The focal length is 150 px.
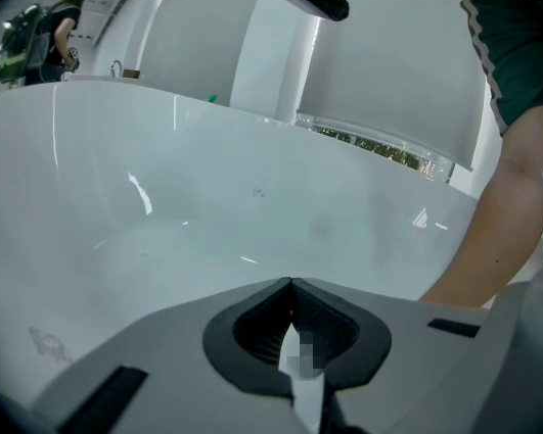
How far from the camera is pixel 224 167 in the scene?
42.3cm

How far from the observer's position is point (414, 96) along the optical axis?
30.5 centimetres

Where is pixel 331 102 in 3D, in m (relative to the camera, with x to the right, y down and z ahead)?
(0.213, -0.421, 0.451)

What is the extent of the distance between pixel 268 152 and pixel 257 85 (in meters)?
0.267

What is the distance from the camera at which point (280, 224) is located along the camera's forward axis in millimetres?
409

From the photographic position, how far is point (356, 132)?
456 millimetres

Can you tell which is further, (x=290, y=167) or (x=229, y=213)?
(x=229, y=213)

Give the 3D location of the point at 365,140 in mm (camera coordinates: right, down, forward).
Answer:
(347, -286, 471)

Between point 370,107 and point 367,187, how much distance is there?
0.350 meters

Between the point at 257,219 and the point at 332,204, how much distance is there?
205mm

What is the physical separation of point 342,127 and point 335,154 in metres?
0.263

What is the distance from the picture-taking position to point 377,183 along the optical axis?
0.300 m

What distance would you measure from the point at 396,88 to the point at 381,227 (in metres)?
0.498

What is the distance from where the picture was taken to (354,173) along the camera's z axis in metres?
0.314

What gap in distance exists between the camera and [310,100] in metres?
0.482

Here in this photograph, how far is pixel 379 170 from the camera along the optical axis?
11.36 inches

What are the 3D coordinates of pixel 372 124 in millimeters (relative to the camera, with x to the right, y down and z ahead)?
(352, -328, 418)

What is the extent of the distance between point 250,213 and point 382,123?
21.66 inches

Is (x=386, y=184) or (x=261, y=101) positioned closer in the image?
(x=386, y=184)

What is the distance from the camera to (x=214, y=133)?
41.3cm
